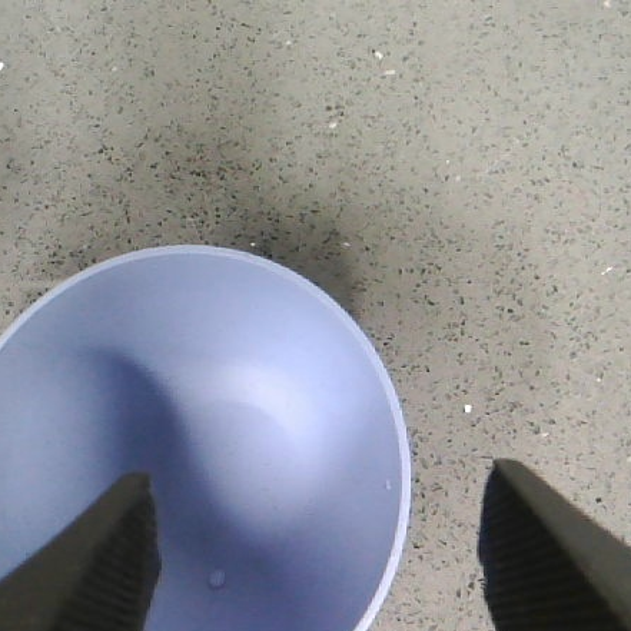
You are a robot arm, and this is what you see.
Sideways distance, fingertips to the light-blue bowl at (201, 368)?
Left by 5.0 centimeters
